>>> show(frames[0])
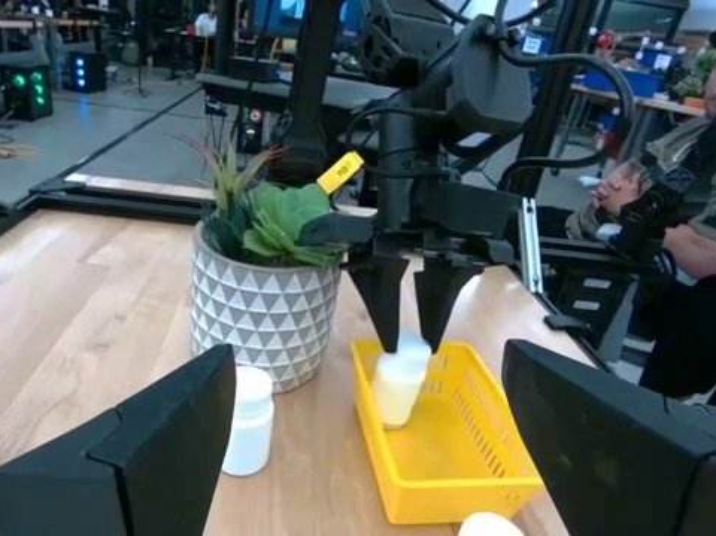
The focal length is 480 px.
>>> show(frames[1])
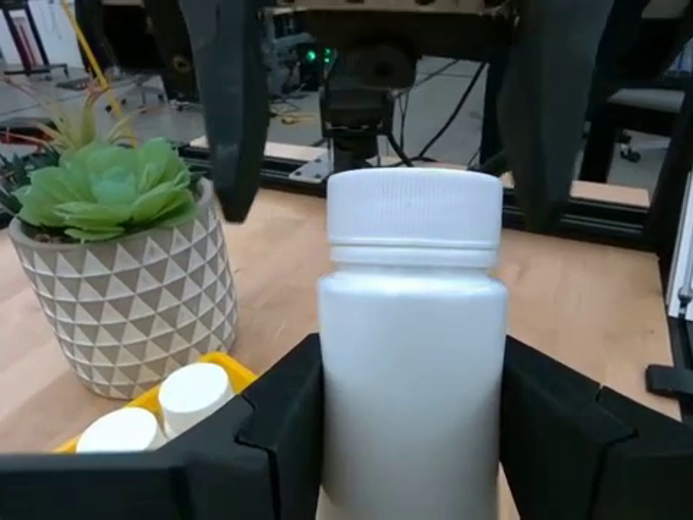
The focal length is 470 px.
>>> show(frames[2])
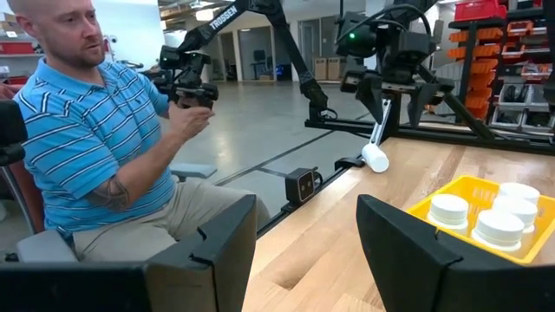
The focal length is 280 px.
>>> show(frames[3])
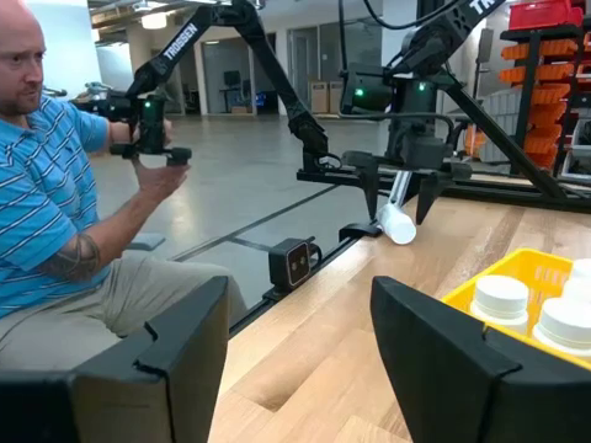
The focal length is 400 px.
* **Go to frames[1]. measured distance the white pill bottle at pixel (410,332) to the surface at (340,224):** 24 millimeters
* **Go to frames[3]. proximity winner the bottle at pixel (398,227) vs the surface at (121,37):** The bottle at pixel (398,227)
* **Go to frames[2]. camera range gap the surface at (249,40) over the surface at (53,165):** 5198 millimeters
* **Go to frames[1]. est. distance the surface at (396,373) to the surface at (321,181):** 559 millimeters
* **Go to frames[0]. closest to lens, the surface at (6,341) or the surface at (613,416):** The surface at (613,416)
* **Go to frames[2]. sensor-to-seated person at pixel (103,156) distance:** 593 millimeters
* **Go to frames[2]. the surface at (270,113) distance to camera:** 5065 millimeters
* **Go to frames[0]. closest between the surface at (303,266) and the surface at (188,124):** The surface at (303,266)
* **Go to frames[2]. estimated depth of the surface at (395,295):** 77 millimeters
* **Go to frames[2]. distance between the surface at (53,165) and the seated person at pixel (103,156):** 86 millimeters
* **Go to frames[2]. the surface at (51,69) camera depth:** 583 millimeters
